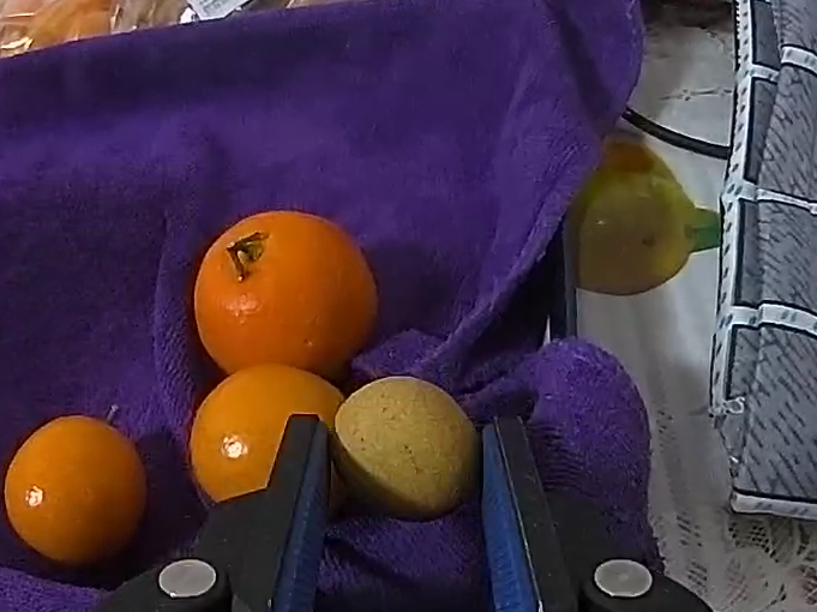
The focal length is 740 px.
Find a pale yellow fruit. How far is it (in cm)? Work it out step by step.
Position in the image: (406, 443)
Edges: (406, 377), (406, 517)
Apparent size = 517 − 377 = 140 px
True size ≈ 2.3 cm
Distance = focal length × true size / apparent size = 740 × 2.3 / 140 = 12.2 cm
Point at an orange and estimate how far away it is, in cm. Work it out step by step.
Position in the image: (286, 292)
Edges: (194, 287), (377, 296)
Apparent size = √((377 − 194)² + (296 − 287)²) = 183 px
True size ≈ 4.2 cm
Distance = focal length × true size / apparent size = 740 × 4.2 / 183 = 17.0 cm
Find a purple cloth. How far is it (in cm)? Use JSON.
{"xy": [32, 210], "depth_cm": 24.8}
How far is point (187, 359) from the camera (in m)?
0.181
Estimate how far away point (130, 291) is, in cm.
20.8
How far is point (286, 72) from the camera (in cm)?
25.7
